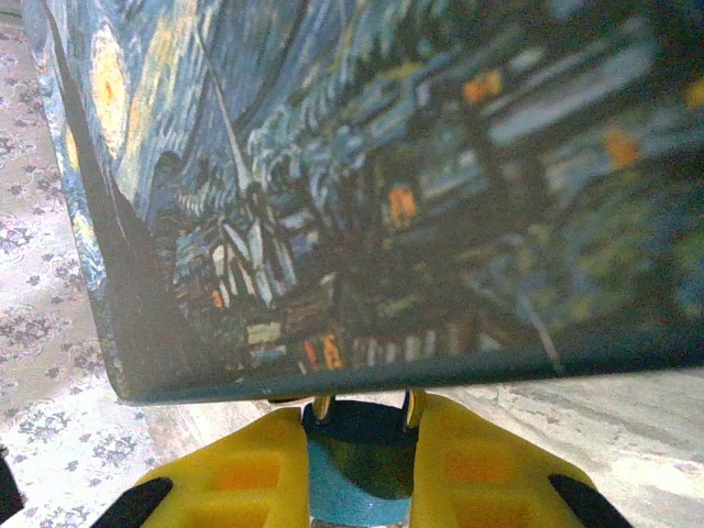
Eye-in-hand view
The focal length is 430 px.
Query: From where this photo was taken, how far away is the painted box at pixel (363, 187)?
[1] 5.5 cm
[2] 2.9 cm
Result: 1
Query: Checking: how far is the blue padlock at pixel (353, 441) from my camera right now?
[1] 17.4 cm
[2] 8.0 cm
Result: 2
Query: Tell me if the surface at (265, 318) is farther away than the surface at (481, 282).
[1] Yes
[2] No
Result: 1
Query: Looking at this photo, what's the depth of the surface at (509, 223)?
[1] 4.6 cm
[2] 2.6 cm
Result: 1
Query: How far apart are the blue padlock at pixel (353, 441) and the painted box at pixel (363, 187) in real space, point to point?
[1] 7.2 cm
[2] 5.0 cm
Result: 2
